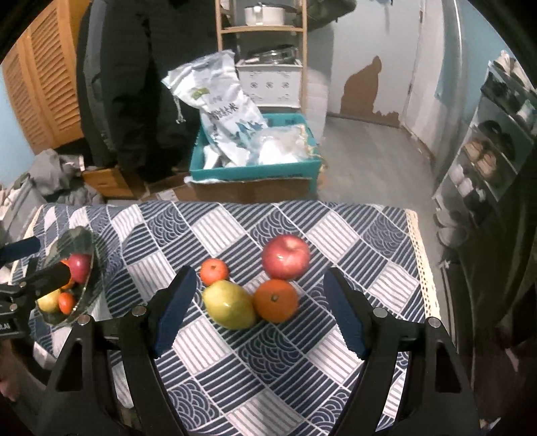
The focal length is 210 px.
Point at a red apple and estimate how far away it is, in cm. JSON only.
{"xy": [286, 255], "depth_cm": 28.3}
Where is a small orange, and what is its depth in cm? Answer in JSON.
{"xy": [275, 298], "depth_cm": 25.7}
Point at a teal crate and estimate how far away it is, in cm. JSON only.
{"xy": [308, 168], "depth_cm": 52.5}
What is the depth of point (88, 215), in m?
0.407
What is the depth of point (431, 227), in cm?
77.9
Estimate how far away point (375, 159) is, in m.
1.105
